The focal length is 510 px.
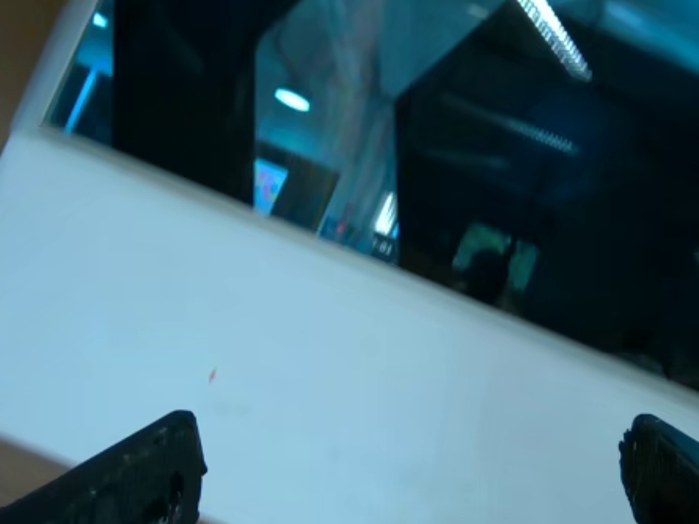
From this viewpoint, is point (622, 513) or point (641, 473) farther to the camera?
point (622, 513)

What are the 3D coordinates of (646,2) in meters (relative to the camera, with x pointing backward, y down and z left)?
(-0.631, -0.349, -0.396)

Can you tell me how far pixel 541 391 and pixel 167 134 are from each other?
592 millimetres

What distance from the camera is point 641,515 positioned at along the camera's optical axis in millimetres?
82

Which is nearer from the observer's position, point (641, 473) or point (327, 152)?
point (641, 473)

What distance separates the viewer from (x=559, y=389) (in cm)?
63.0

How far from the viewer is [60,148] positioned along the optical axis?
27.55 inches

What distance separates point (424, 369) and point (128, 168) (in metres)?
0.458

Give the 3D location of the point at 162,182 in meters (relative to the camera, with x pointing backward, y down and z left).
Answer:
(-0.685, -0.102, 0.235)

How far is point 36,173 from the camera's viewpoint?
2.295 ft

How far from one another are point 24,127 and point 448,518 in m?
0.735

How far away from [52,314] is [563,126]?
701mm

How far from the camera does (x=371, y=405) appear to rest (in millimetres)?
644

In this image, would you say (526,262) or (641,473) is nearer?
(641,473)

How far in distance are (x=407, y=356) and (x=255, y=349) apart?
192 millimetres

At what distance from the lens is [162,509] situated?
3.43 inches

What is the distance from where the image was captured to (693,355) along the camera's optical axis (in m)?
0.630

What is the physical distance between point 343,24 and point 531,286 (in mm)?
431

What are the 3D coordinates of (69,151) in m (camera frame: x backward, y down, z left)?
(-0.698, -0.142, 0.354)

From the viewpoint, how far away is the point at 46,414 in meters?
0.682

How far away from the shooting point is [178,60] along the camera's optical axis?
705mm
